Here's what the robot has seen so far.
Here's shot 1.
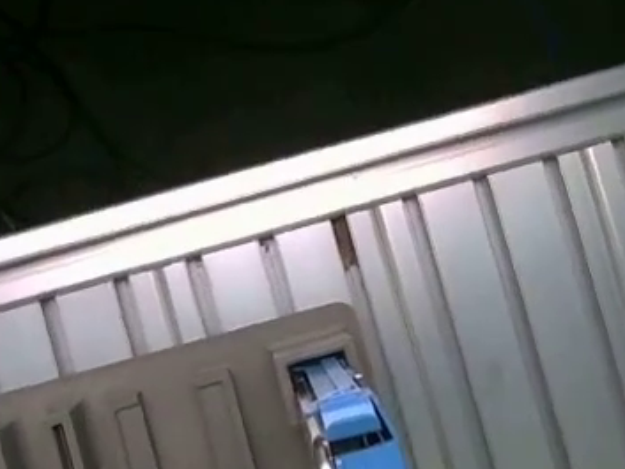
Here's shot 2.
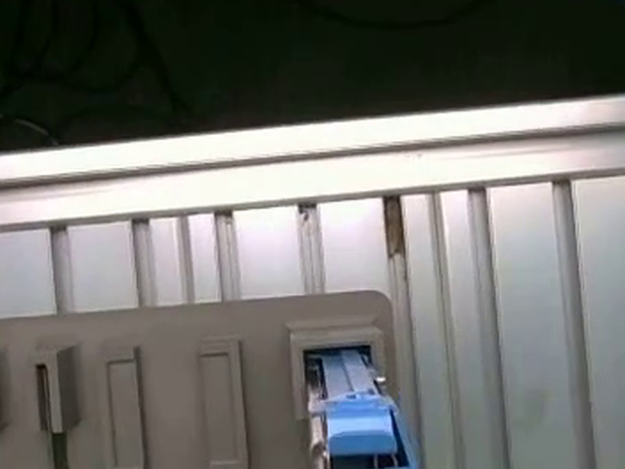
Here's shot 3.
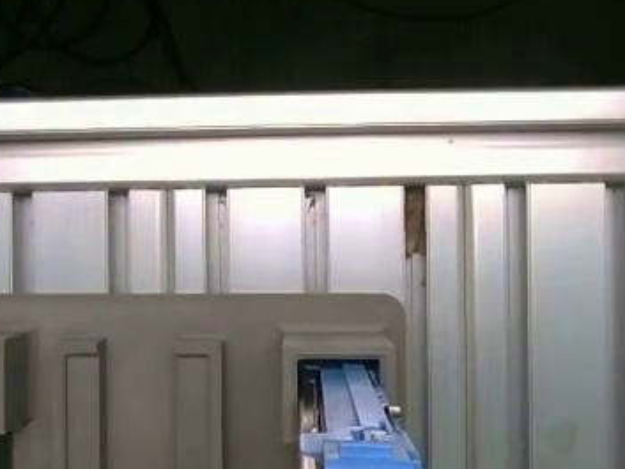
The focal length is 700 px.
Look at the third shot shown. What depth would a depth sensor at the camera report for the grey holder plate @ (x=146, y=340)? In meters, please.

Approximately 0.271 m.

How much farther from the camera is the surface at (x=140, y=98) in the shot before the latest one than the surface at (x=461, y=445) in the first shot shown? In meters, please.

0.788 m.

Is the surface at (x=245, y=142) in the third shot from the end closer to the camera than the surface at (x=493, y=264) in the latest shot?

No.

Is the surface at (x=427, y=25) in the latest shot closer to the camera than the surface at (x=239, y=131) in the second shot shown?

No.

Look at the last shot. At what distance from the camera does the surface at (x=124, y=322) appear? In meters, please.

Approximately 0.271 m.

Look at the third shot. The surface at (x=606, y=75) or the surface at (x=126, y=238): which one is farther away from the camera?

The surface at (x=606, y=75).

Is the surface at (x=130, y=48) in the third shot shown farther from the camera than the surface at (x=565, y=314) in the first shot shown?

Yes.

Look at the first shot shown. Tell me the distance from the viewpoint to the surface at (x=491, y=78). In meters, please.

Approximately 1.226 m.

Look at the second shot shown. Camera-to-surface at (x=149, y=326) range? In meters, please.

Approximately 0.321 m.

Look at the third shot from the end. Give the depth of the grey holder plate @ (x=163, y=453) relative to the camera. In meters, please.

Approximately 0.353 m.

